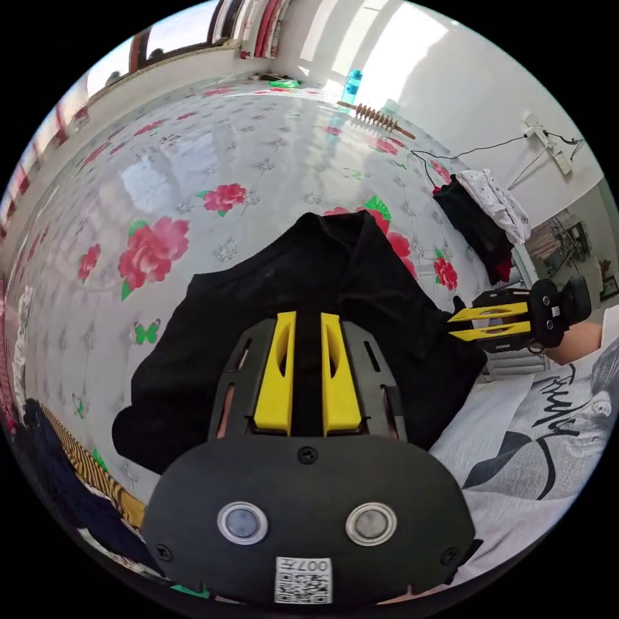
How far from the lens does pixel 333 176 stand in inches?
13.91

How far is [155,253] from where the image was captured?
0.231m

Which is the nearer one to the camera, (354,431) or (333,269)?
(354,431)

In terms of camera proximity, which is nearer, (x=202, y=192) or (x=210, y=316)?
(x=210, y=316)

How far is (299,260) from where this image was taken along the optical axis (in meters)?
0.274

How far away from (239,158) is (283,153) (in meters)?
0.111

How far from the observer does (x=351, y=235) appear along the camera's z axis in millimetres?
304

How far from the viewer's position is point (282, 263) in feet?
0.876

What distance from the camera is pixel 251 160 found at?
322 millimetres

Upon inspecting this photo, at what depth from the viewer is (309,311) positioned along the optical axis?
0.847ft

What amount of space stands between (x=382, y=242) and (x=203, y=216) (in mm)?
324

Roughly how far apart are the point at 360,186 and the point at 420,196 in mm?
222

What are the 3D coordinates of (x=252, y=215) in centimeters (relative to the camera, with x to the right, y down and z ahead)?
(-10.5, -17.6, 28.5)

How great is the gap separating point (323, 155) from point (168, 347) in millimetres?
552

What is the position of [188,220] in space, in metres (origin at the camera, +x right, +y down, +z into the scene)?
(-0.222, -0.169, 0.258)

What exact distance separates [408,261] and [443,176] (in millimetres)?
667

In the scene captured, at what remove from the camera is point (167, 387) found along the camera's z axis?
178 mm

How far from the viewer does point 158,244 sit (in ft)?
0.774

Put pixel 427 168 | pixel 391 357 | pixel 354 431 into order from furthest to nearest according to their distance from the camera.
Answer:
pixel 427 168 > pixel 391 357 > pixel 354 431

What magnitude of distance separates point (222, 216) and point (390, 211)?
359mm

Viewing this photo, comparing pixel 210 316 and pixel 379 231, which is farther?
pixel 379 231

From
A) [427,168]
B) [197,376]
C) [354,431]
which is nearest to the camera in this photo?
[354,431]

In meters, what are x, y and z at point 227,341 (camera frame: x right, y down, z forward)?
(-0.109, 0.035, 0.222)
